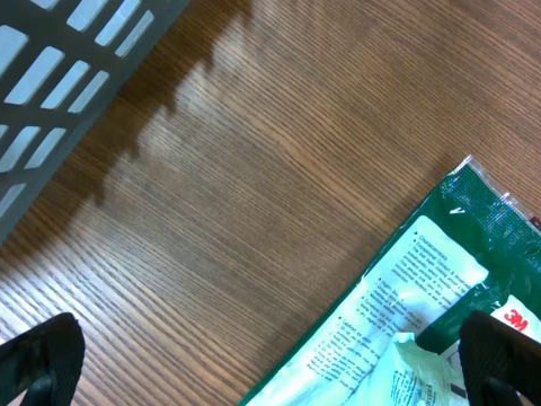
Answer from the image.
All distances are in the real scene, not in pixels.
> For the log: distance between the spot at pixel 293,334 and the spot at pixel 502,331?
~174 millimetres
> For the log: distance between the spot at pixel 467,355 and the spot at pixel 490,205?
~164 millimetres
> For the log: distance between the spot at pixel 239,223 and the spot at pixel 225,371?
~101 millimetres
> The spot at pixel 502,331 or the spot at pixel 293,334, farther from camera?
the spot at pixel 293,334
> What distance separates the spot at pixel 467,355 from the camera?
~89 millimetres
